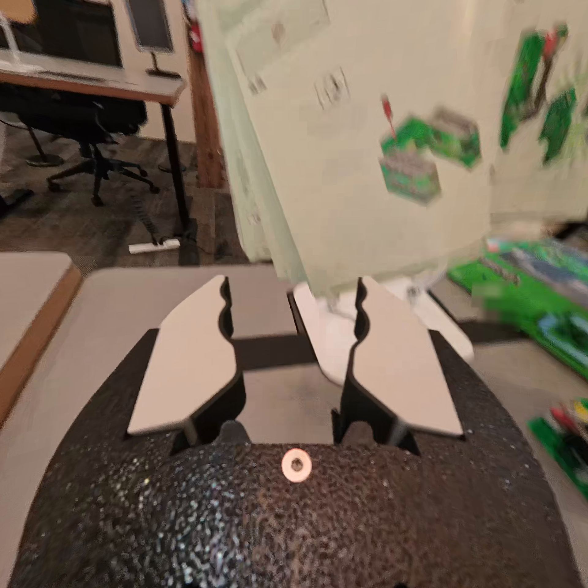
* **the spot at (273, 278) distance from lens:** 39.1 cm.
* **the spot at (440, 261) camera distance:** 15.7 cm.
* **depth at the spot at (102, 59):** 159.7 cm.
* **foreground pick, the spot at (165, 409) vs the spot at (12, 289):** The spot at (165, 409).
